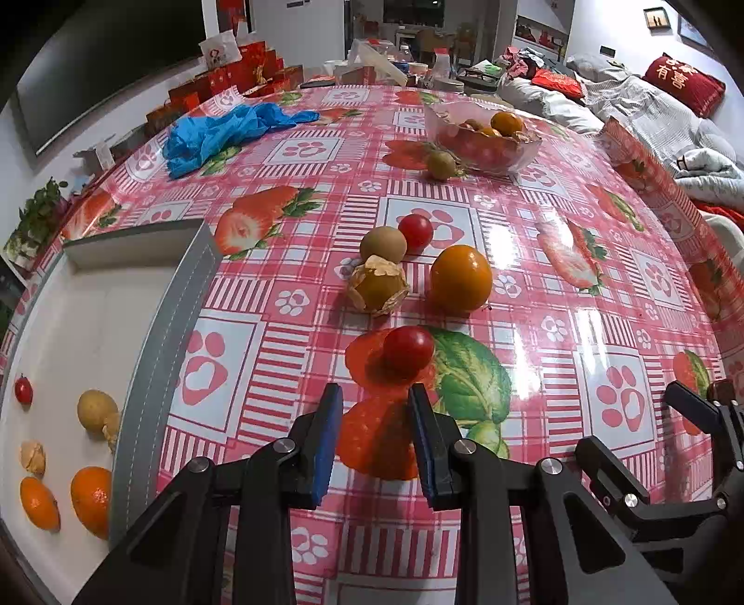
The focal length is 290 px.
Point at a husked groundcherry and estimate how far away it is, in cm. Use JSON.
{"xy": [378, 289], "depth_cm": 13.7}
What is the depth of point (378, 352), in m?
0.142
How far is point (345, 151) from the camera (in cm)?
25.7
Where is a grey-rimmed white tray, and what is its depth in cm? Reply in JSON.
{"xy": [157, 353], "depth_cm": 11.1}
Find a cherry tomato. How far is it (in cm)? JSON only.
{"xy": [408, 349], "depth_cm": 12.7}
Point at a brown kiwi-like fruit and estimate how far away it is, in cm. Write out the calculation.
Pixel: (381, 242)
Opposite edges: (360, 242), (407, 246)
Span in the image = √((407 - 360)² + (246 - 242)²) = 47 px
True span ≈ 2.6 cm
Depth = focal length × true span / span in the image = 290 × 2.6 / 47 = 16.0 cm
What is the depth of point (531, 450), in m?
0.114
